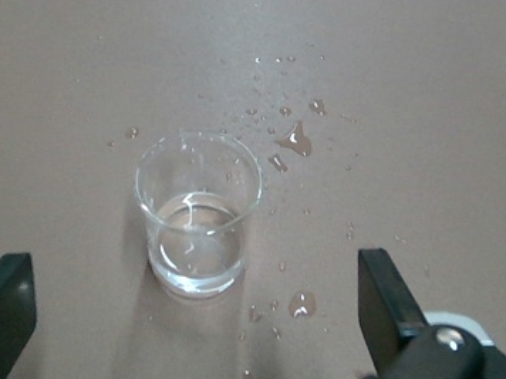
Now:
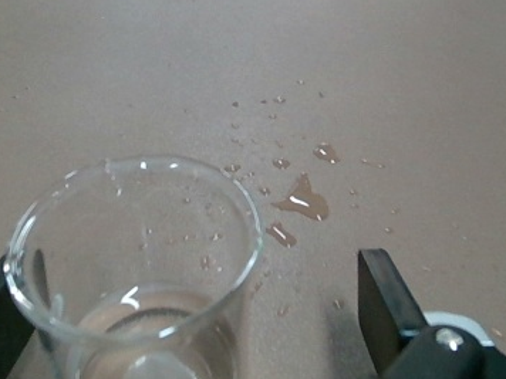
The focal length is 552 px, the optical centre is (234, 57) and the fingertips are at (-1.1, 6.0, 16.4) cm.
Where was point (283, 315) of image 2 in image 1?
[273, 214]
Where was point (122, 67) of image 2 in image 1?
[176, 16]
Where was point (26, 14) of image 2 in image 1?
out of view
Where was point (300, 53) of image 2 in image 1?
[314, 15]
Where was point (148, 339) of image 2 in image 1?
[199, 233]
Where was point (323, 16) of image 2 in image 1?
out of view
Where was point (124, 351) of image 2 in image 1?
[183, 234]
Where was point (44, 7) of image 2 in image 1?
out of view
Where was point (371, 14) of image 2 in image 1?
out of view
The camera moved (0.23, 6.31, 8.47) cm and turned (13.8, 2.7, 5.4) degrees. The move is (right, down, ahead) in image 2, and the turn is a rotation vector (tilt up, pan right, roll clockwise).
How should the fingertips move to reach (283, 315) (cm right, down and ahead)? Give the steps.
Same point in image 1: (273, 214)
Lens distortion: small
Without the rotation = (273, 214) rotated by (-13.8, -2.7, -5.4) degrees = (272, 367)
Disparity in y = 367 - 315 = 52 px
Pixels from centre = 367 - 57 = 310 px
Depth = (focal length · move down - pixels from centre · move ahead) / disparity = (552 · 6.31 - 310 · 8.47) / 52 = (3483.12 - 2625.7) / 52 = 857.42 / 52 = 16.5 cm
Right of the camera = (x - centre x) · depth / focal length = (283 - 234) · 16.5 / 552 = 1.5 cm
Down from the camera = (y - centre y) · depth / focal length = (315 - 57) · 16.5 / 552 = 7.7 cm
From the fingertips = (right, down, depth) - fingertips = (1.5, 7.7, 16.5) - (-1.1, 6.0, 16.4) = (2.6, 1.7, 0.1) cm
If I closed now, would that point be between the fingertips? maybe
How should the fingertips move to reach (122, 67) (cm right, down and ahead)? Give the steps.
Same point in image 1: (176, 16)
Lens distortion: small
Without the rotation = (176, 16) rotated by (-13.8, -2.7, -5.4) degrees = (151, 157)
Disparity in y = 157 - 67 = 90 px
Pixels from centre = 157 - 57 = 100 px
Depth = (focal length · move down - pixels from centre · move ahead) / disparity = (552 · 6.31 - 100 · 8.47) / 90 = (3483.12 - 847) / 90 = 2636.12 / 90 = 29.3 cm
Right of the camera = (x - centre x) · depth / focal length = (122 - 234) · 29.3 / 552 = -5.9 cm
Down from the camera = (y - centre y) · depth / focal length = (67 - 57) · 29.3 / 552 = 0.5 cm
From the fingertips = (right, down, depth) - fingertips = (-5.9, 0.5, 29.3) - (-1.1, 6.0, 16.4) = (-4.8, -5.5, 12.9) cm
If I closed now, would that point be between the fingertips? no
